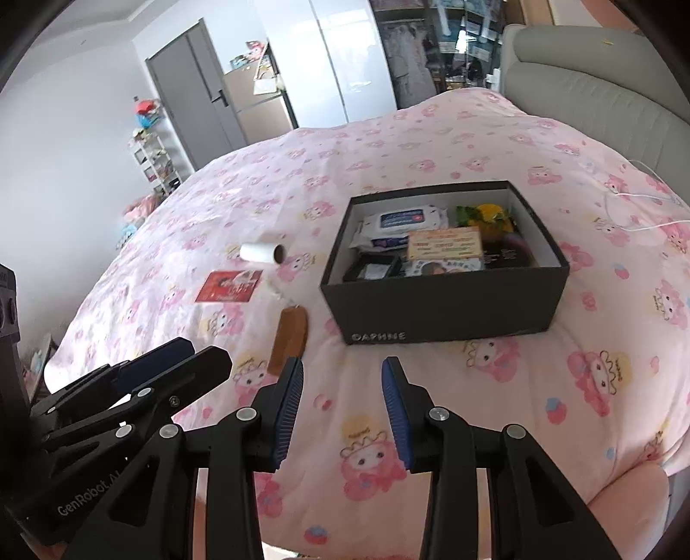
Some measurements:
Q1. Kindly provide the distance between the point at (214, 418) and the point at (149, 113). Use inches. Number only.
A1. 124.2

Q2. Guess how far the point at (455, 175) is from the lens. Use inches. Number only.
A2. 23.0

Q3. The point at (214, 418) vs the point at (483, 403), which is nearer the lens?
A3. point at (483, 403)

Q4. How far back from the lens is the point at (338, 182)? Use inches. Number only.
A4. 28.2

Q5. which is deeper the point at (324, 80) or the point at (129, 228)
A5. point at (129, 228)

